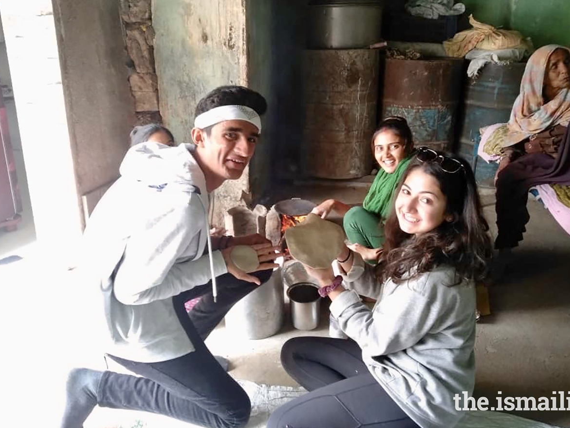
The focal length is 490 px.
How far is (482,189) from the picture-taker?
462cm

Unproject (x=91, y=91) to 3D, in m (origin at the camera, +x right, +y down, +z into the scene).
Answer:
(-1.20, -0.76, 3.05)

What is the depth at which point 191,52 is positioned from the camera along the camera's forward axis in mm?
3302

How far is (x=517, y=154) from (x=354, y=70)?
5.61 feet

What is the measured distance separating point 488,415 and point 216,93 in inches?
62.4

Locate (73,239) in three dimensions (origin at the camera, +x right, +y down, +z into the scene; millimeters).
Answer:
(-1326, 161, 3095)

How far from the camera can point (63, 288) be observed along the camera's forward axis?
9.55ft

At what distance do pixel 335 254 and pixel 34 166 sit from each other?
6.97ft

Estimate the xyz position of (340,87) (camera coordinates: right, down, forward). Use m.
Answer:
(0.49, -1.12, 4.35)

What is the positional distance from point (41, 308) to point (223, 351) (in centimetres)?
112

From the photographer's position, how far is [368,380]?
1.51m

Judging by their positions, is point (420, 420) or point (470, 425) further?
point (470, 425)

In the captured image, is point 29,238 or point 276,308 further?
point 29,238

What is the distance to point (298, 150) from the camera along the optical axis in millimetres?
4873

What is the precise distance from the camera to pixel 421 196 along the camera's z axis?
142cm

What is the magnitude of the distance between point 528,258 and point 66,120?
3.02 metres

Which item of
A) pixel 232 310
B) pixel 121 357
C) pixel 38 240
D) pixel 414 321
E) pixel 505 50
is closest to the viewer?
pixel 414 321

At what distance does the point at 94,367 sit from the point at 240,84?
2.00 m

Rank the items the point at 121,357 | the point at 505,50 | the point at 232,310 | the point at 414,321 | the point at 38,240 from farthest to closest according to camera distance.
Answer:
the point at 505,50 → the point at 38,240 → the point at 232,310 → the point at 121,357 → the point at 414,321

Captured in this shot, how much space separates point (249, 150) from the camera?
5.45 ft

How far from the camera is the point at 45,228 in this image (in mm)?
3086

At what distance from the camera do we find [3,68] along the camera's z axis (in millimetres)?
4161

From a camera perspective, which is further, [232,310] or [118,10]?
[118,10]
